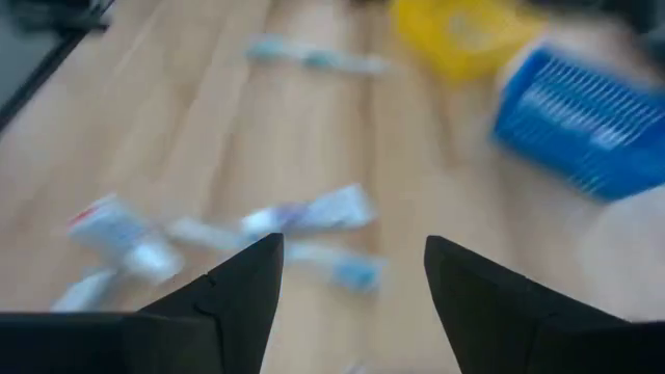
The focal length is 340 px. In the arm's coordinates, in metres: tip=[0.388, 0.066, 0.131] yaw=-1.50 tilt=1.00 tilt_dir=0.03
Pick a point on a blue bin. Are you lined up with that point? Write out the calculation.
Blue bin: pixel (587, 134)
Where the gripper would land, going straight down: (329, 344)
Offset right in the picture ≈ 0.209 m
Offset up in the picture ≈ 0.153 m
Picture right, in the arm's axes = (cos(yaw), sin(yaw)) = (cos(-1.50), sin(-1.50)) = (0.071, -0.997)
Picture up, in the arm's axes = (-sin(yaw), cos(yaw)) = (0.997, 0.071)
Move = offset right × picture right + offset up × picture up = 0.209 × (0.071, -0.997) + 0.153 × (0.997, 0.071) = (0.167, -0.198) m
Goal = tip + move = (0.388, 0.066) + (0.167, -0.198) = (0.555, -0.132) m
Length of the move = √(0.167² + (-0.198)²) = 0.259 m
Lined up (within 0.02 m)? 0.259 ≥ 0.02, so no
